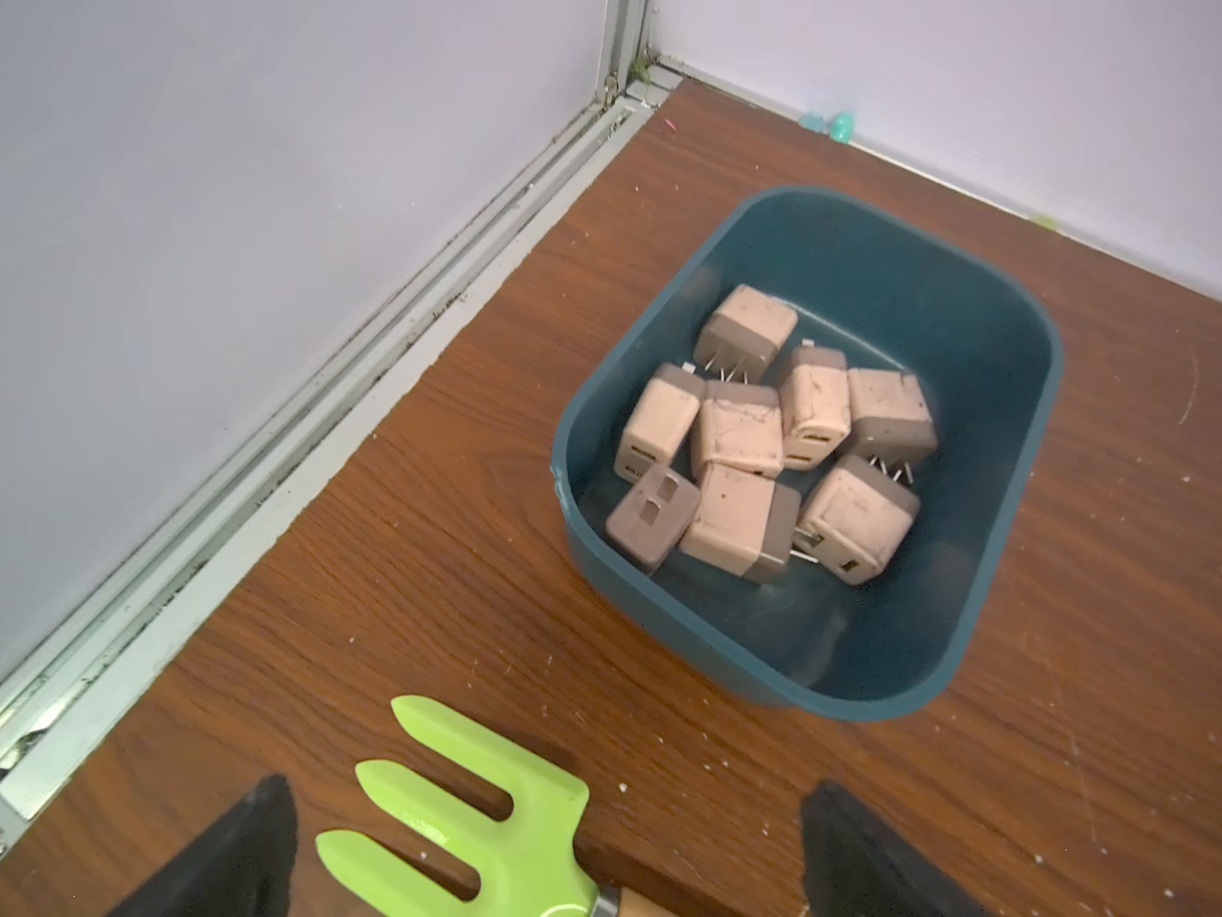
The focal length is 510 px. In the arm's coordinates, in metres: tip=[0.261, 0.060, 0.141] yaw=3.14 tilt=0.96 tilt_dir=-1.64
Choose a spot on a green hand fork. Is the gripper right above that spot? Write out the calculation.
Green hand fork: pixel (480, 819)
Where the gripper would land: (509, 771)
Error right in the picture ~ -0.010 m
Error up in the picture ~ -0.015 m
Picture right, in the arm's axes = (cos(yaw), sin(yaw)) = (cos(3.14), sin(3.14)) = (-1.000, 0.002)
Picture up, in the arm's axes = (-sin(yaw), cos(yaw)) = (-0.002, -1.000)
Move = error right * picture right + error up * picture up = -0.010 * (-1.000, 0.002) + (-0.015) * (-0.002, -1.000) = (0.010, 0.015) m
Target = tip + move = (0.261, 0.060) + (0.010, 0.015) = (0.271, 0.075) m
Length of the move = sqrt(0.010**2 + 0.015**2) = 0.018 m
Lined up (within 0.02 m)? 0.018 < 0.02, so yes
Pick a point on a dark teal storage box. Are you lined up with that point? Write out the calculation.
Dark teal storage box: pixel (988, 554)
Where the gripper would land: (509, 771)
Error right in the picture ~ 0.175 m
Error up in the picture ~ 0.066 m
Picture right, in the arm's axes = (cos(yaw), sin(yaw)) = (cos(3.14), sin(3.14)) = (-1.000, 0.002)
Picture up, in the arm's axes = (-sin(yaw), cos(yaw)) = (-0.002, -1.000)
Move = error right * picture right + error up * picture up = 0.175 * (-1.000, 0.002) + 0.066 * (-0.002, -1.000) = (-0.175, -0.066) m
Target = tip + move = (0.261, 0.060) + (-0.175, -0.066) = (0.086, -0.006) m
Length of the move = sqrt((-0.175)**2 + (-0.066)**2) = 0.187 m
Lined up (within 0.02 m)? 0.187 >= 0.02, so no
